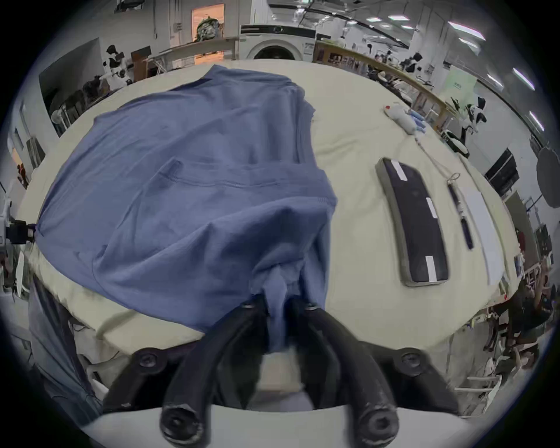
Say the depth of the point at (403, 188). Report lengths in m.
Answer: Approx. 0.164 metres.
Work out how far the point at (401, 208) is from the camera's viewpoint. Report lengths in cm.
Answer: Approx. 15.2 centimetres.
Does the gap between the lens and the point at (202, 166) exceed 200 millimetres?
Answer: No.
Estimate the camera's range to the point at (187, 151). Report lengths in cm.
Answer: Approx. 14.4 centimetres.
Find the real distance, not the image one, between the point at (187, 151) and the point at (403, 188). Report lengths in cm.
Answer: Approx. 25.2 centimetres.
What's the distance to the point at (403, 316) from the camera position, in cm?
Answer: Approx. 10.9 centimetres.
